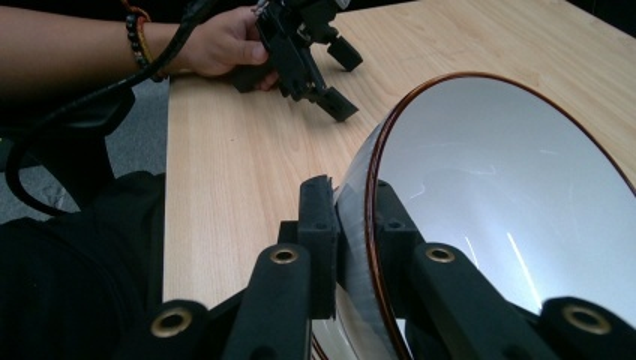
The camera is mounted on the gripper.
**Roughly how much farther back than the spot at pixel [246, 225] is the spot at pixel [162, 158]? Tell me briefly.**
92.8 cm, approximately.

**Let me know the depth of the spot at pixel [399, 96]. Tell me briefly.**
Maybe 36.9 cm.

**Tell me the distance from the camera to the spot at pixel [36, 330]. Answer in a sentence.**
Its depth is about 22.6 cm.

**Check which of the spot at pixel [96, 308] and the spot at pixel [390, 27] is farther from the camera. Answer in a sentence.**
The spot at pixel [390, 27] is further away.

